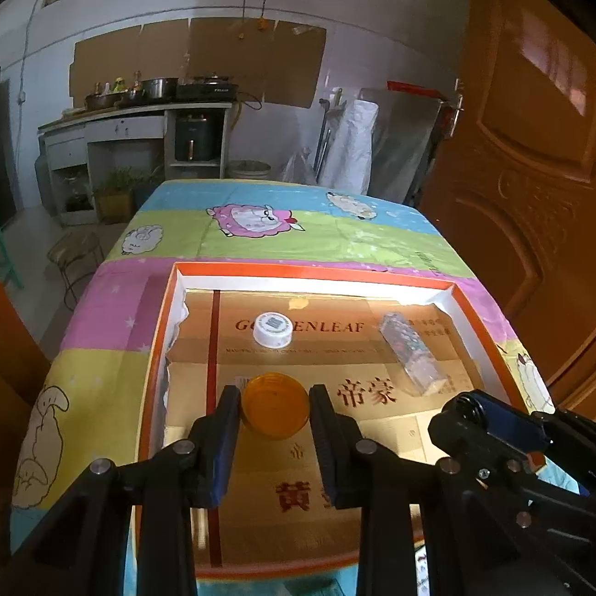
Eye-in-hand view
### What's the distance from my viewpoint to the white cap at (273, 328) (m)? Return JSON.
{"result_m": 0.215}

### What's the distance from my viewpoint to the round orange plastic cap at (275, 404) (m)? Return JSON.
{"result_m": 0.116}

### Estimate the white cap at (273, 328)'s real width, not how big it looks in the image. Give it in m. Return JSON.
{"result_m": 0.029}

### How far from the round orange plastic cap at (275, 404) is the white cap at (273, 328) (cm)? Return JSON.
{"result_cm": 10.3}

